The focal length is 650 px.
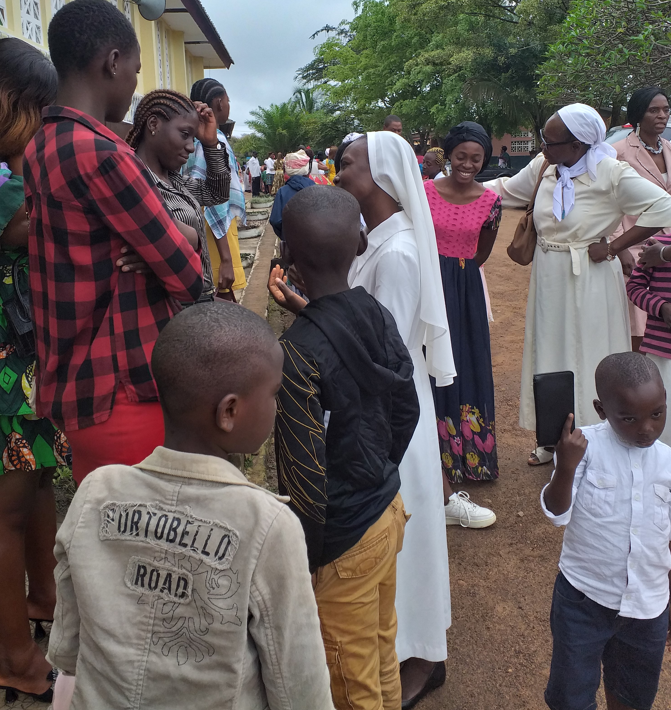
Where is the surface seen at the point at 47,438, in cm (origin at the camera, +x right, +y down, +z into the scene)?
(-97, 28, 220)

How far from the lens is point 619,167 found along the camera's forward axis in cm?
366

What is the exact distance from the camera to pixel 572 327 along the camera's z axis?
394 centimetres

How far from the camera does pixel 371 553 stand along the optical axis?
1784 millimetres

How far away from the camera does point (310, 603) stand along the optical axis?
3.89 feet

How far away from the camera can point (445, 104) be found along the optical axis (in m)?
27.4

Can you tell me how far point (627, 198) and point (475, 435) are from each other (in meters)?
1.61

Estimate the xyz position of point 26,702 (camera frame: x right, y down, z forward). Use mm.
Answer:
(-1047, 1180, 2219)

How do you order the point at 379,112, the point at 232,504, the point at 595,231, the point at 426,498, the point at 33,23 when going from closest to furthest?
the point at 232,504, the point at 426,498, the point at 595,231, the point at 33,23, the point at 379,112

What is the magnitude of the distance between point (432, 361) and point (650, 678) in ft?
4.08

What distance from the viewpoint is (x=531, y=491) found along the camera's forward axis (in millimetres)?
4004

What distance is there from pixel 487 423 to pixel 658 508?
2.03 meters

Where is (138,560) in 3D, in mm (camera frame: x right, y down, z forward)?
(-350, 365, 1161)

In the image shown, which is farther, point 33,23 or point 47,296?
point 33,23

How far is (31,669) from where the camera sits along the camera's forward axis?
217 centimetres

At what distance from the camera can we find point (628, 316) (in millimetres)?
3968

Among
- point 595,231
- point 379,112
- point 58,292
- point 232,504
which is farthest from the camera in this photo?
point 379,112

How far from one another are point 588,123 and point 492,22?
2397 cm

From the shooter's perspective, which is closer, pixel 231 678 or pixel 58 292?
pixel 231 678

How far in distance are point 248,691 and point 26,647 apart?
133 cm

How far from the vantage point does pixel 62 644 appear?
1268mm

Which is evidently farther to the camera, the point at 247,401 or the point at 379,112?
the point at 379,112

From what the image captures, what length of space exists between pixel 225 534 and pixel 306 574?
17cm
